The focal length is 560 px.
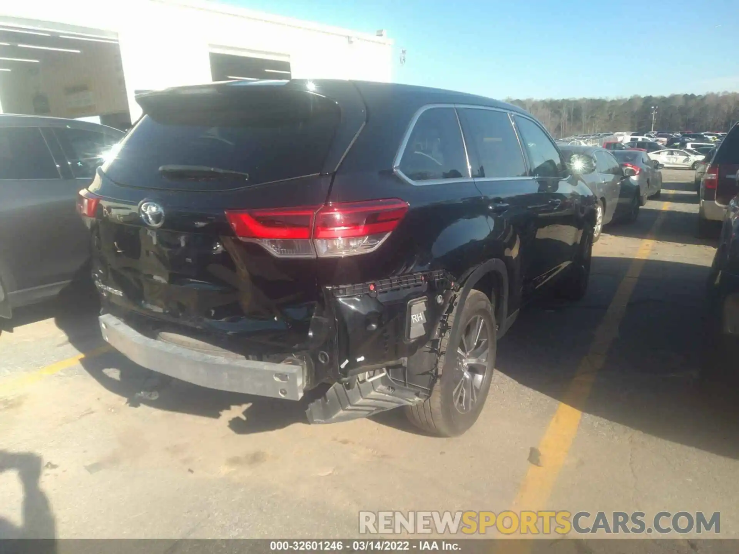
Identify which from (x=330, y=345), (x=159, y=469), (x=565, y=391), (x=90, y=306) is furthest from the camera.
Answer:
(x=90, y=306)

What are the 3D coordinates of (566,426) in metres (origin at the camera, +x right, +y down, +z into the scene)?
(1.20, 0.91, 3.40)

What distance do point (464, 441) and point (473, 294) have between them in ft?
2.88

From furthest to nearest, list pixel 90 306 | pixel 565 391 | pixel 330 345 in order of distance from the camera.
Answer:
pixel 90 306 > pixel 565 391 > pixel 330 345

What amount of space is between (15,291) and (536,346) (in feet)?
13.6

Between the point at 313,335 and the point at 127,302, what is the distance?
4.08 feet

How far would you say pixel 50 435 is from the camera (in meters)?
3.29

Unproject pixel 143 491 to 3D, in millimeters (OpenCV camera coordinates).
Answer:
(-1134, 1074, 2807)

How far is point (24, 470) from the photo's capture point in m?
2.97

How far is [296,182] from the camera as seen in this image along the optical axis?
7.92ft

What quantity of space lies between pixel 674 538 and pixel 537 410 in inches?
46.1

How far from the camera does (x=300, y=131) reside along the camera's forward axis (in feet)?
8.52

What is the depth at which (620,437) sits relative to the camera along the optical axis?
3268 mm

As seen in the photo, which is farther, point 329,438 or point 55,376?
point 55,376

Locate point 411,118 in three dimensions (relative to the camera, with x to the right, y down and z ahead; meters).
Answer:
(0.21, -0.80, 2.83)

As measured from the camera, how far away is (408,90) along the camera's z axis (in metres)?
3.00

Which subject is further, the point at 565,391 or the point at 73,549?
the point at 565,391

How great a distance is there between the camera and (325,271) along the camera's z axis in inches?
92.4

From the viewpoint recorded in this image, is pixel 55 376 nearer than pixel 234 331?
No

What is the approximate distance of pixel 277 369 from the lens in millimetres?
2424

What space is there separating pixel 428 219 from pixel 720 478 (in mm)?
2004

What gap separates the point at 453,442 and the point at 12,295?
3.47 meters

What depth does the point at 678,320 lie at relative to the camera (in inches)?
201
